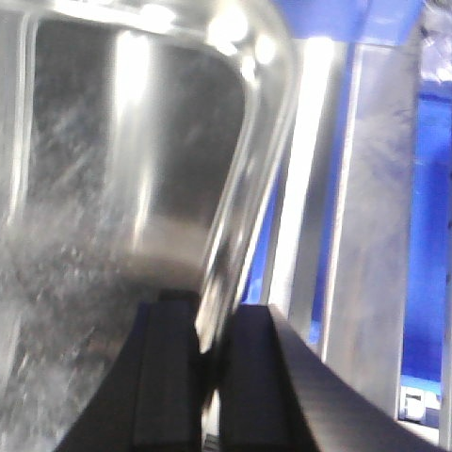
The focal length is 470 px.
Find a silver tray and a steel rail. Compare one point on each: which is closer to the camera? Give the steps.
Silver tray: at (83, 188), depth ≈ 20.2 cm
Steel rail: at (364, 208), depth ≈ 25.6 cm
Compare the depths: 20.2 < 25.6
Closer: silver tray
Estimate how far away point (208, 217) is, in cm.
19.6
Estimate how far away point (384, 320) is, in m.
0.239
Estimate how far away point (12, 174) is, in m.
0.210
